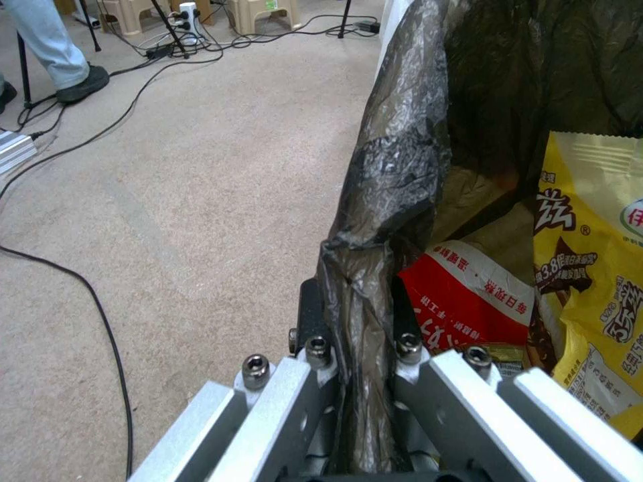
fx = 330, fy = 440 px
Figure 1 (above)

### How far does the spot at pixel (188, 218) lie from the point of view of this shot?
I'd estimate 78.9cm.

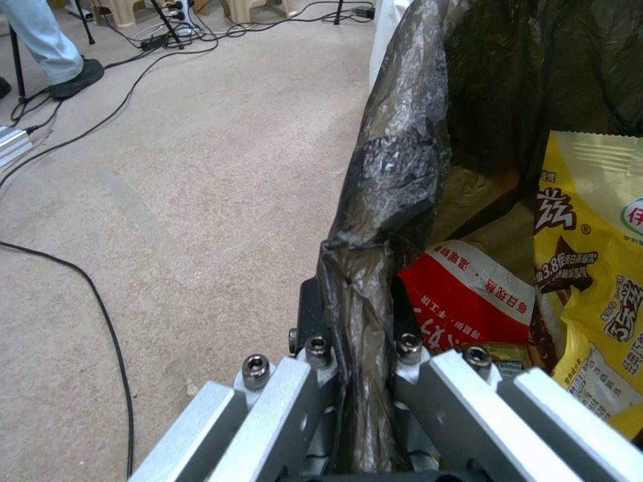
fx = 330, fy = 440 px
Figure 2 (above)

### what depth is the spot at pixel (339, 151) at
Depth: 89.3cm.

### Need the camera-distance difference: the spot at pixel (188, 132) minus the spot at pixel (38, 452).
About 56.0cm further away.

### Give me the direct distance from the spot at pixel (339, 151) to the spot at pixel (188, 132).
About 48.8cm apart.

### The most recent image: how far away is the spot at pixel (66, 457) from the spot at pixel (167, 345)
Best guess: 17.1cm.

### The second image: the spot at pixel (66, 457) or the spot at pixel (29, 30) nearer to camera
The spot at pixel (66, 457) is closer.

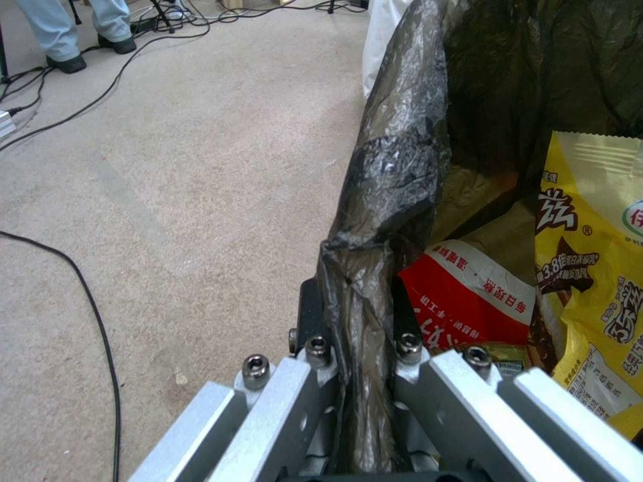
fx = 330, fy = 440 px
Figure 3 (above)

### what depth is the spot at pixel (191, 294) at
The spot at pixel (191, 294) sits about 60.2cm away.

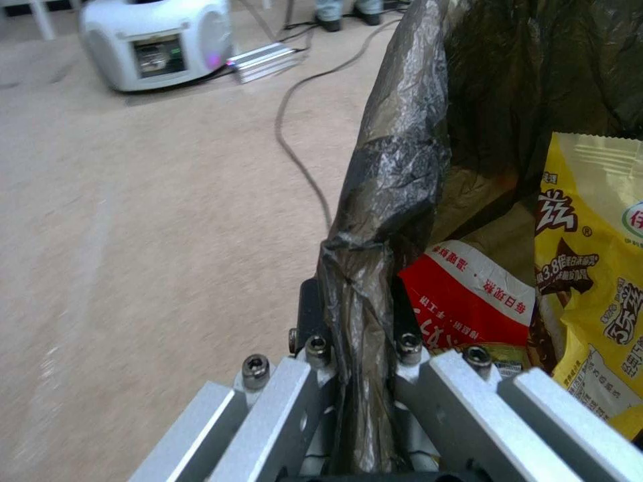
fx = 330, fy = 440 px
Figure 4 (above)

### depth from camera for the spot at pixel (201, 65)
It's about 118.3cm away.

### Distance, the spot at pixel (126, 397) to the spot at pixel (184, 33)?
97.3cm

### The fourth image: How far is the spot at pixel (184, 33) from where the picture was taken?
It's 111.7cm away.

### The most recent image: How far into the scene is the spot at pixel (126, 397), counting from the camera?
About 48.7cm from the camera.

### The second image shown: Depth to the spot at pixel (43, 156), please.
It's about 98.7cm away.

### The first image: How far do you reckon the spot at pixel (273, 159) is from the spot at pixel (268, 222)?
Roughly 22.3cm in a straight line.

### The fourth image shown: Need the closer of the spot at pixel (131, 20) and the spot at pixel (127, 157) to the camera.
The spot at pixel (127, 157), it seems.

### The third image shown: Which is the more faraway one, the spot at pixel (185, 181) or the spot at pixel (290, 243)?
The spot at pixel (185, 181) is deeper.

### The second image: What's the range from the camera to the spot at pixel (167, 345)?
Estimated at 56.1cm.

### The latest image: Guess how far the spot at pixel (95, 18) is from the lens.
The spot at pixel (95, 18) sits about 107.3cm away.

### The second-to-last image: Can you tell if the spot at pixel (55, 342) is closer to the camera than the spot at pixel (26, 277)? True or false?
True.

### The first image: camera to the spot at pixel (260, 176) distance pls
Its depth is about 88.9cm.

